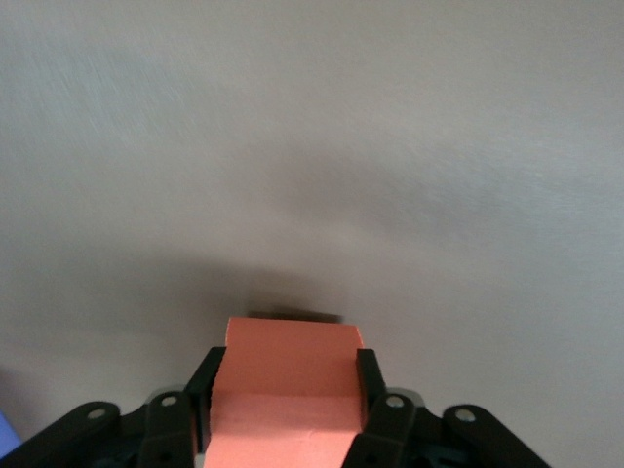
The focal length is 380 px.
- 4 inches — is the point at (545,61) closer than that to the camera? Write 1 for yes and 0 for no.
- 0
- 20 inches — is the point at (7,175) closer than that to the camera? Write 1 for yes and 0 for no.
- 1
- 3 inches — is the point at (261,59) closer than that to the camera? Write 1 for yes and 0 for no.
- 0
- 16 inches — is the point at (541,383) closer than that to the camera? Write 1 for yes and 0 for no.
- 1
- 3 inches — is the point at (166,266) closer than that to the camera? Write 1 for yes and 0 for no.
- 0
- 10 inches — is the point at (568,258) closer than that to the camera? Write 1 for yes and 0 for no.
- 1
